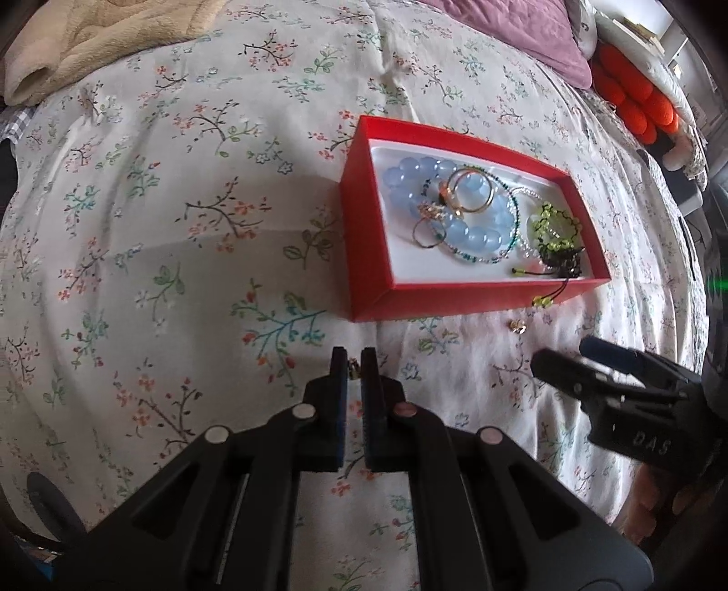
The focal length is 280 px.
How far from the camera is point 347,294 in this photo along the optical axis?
14.6 centimetres

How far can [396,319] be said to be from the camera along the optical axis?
14.8cm

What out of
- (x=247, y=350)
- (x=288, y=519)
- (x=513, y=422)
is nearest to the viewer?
(x=288, y=519)

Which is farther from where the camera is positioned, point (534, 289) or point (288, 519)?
point (534, 289)

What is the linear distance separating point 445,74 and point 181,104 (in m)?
0.26

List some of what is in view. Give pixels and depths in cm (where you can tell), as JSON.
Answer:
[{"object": "red box", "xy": [364, 254], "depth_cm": 12.3}, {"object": "purple pillow", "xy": [514, 32]}, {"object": "small gold earring", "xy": [352, 363]}, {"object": "blue bead bracelet", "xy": [473, 232]}, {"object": "green bead bracelet", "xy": [553, 227]}]

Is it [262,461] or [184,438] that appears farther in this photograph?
[184,438]

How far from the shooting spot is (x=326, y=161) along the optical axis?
0.17m

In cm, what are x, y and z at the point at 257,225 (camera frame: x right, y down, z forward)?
(-5.2, -3.4, 14.5)

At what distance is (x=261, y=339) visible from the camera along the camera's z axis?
0.13 m

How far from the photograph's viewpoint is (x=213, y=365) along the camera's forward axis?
0.403 ft

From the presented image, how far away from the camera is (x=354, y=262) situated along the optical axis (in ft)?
0.46

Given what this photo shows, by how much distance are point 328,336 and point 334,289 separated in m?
0.03

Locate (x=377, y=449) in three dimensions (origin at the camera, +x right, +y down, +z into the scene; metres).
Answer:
(0.007, 0.046, 0.070)

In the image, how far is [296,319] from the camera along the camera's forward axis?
0.442ft

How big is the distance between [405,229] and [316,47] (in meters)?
0.23

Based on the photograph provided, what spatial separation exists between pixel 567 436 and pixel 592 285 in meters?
0.12

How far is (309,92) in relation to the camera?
0.616 ft
